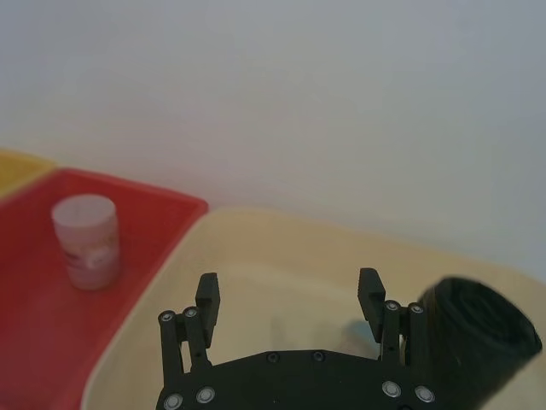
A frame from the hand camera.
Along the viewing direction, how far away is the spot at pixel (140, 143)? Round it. 0.39 metres.
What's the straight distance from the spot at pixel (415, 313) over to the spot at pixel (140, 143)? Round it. 0.35 metres.
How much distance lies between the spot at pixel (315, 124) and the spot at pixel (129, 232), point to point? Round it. 0.23 metres.
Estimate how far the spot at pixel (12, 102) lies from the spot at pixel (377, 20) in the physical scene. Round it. 0.41 metres.
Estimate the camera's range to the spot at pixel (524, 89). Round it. 0.29 metres.
